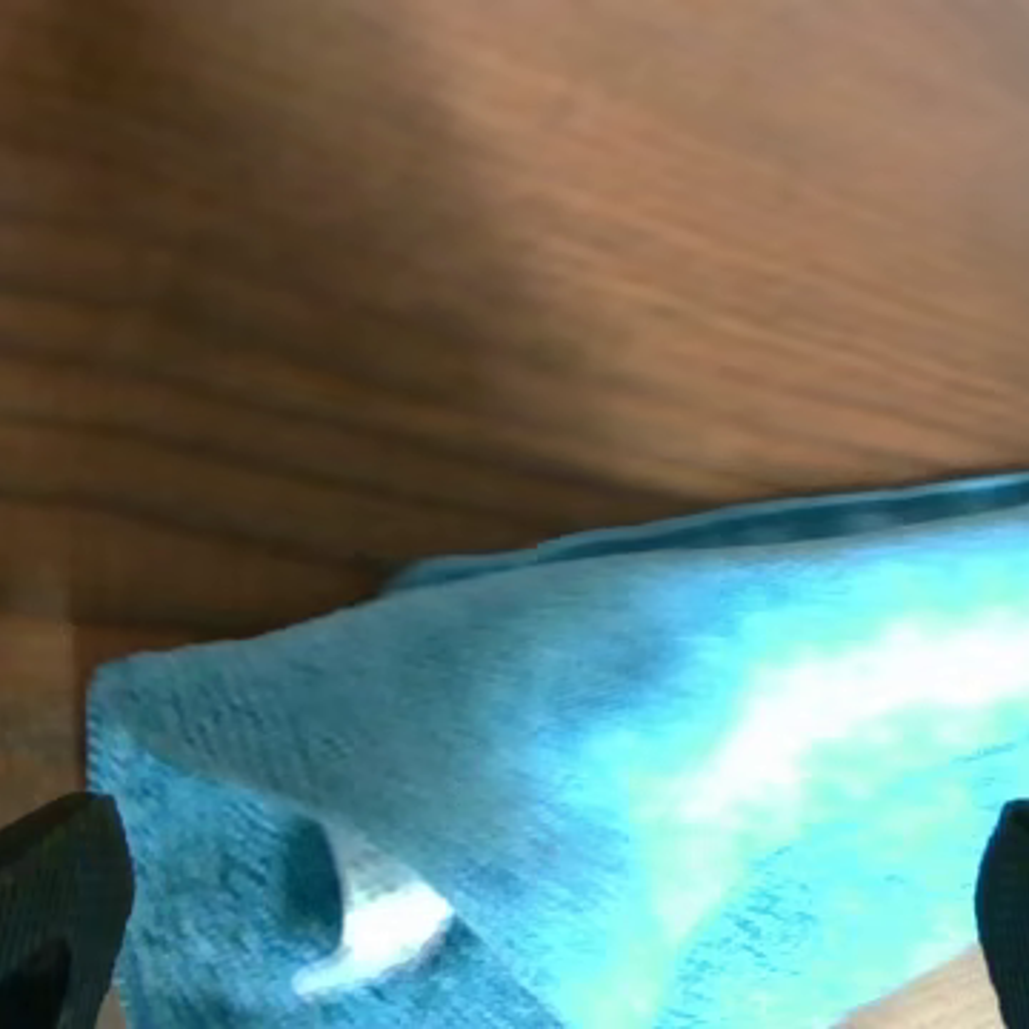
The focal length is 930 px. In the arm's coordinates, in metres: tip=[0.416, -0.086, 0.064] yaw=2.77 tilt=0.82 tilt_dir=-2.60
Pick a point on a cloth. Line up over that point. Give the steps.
Cloth: at (687, 730)
Where the gripper would land: (392, 801)
Offset right in the picture ≈ 0.052 m
Offset up in the picture ≈ 0.009 m
Picture right, in the arm's axes = (cos(yaw), sin(yaw)) = (cos(2.77), sin(2.77)) = (-0.932, 0.363)
Picture up, in the arm's axes = (-sin(yaw), cos(yaw)) = (-0.363, -0.932)
Move = offset right * picture right + offset up * picture up = 0.052 * (-0.932, 0.363) + 0.009 * (-0.363, -0.932) = (-0.052, 0.010) m
Goal = tip + move = (0.416, -0.086) + (-0.052, 0.010) = (0.364, -0.076) m
Distance to move = sqrt((-0.052)^2 + 0.010^2) = 0.053 m
Lined up before the move (within 0.02 m)? 0.053 >= 0.02, so no
